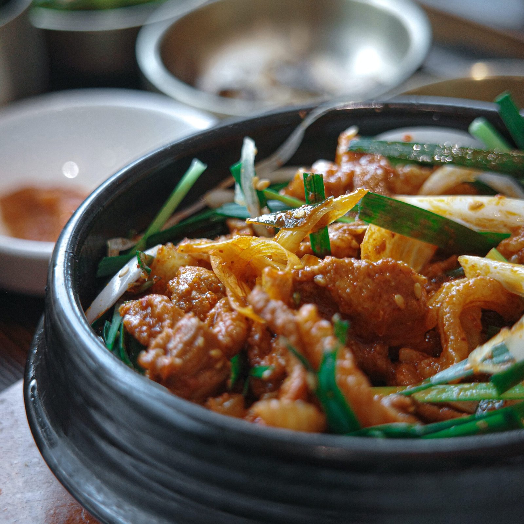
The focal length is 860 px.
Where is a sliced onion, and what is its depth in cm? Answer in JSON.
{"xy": [117, 288], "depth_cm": 24.8}
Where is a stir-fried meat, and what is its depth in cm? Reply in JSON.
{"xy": [314, 349], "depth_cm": 19.8}
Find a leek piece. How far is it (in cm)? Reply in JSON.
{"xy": [424, 225], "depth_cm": 25.6}
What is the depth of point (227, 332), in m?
0.222
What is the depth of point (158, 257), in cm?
25.6
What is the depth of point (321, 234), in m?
0.246
